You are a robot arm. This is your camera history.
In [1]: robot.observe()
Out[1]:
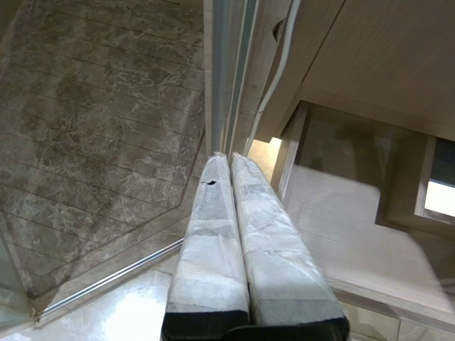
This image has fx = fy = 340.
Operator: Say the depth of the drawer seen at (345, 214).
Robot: about 0.804m
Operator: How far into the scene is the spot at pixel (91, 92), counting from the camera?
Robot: about 1.073m
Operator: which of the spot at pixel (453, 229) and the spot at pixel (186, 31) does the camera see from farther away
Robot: the spot at pixel (186, 31)
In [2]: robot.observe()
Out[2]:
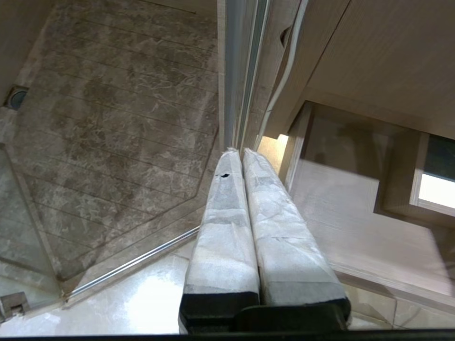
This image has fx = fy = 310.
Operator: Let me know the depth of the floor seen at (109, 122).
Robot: about 1.055m
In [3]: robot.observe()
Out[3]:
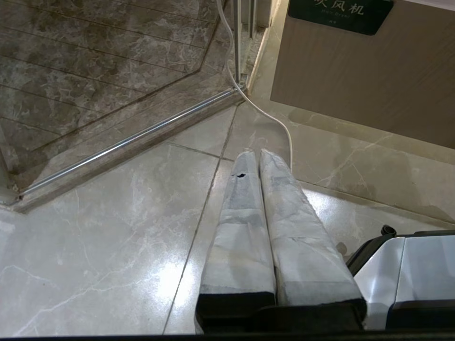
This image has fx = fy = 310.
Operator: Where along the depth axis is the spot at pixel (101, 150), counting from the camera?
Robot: about 0.695m
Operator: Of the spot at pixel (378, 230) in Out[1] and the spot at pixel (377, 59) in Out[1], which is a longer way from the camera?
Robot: the spot at pixel (378, 230) in Out[1]
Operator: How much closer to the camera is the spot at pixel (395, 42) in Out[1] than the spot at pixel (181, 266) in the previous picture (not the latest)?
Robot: 0.527m
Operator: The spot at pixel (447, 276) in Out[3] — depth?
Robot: about 0.420m
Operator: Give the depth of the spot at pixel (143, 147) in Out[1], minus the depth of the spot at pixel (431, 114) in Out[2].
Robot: 0.470m
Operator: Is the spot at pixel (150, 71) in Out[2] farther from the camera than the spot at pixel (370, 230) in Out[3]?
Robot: yes
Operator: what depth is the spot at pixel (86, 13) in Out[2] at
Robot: about 1.165m
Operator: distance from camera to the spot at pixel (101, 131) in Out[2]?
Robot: about 1.043m
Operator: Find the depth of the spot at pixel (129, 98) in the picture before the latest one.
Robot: about 1.082m
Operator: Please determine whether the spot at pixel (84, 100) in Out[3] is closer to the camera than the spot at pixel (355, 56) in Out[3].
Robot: no
